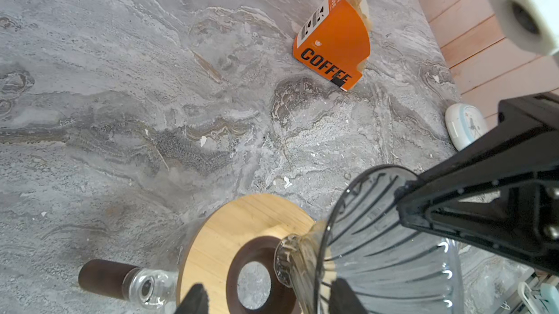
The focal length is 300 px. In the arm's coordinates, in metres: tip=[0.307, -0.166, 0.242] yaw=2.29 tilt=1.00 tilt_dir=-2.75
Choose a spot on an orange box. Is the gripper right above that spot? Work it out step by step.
Orange box: pixel (332, 41)
Where the gripper would land: (152, 289)
Offset right in the image ≈ 0.189 m
Offset up in the image ≈ 0.293 m
Image right, in the arm's axes = (cos(yaw), sin(yaw)) = (cos(2.29), sin(2.29)) = (-0.659, 0.752)
Image up, in the arm's axes = (-sin(yaw), cos(yaw)) = (-0.752, -0.659)
Move = offset right × image right + offset up × image up = 0.189 × (-0.659, 0.752) + 0.293 × (-0.752, -0.659) = (-0.345, -0.051) m
Target = tip + move = (0.307, -0.166) + (-0.345, -0.051) = (-0.038, -0.217) m
Distance to move = √((-0.345)² + (-0.051)²) = 0.349 m
Lined up (within 0.02 m)? 0.349 ≥ 0.02, so no
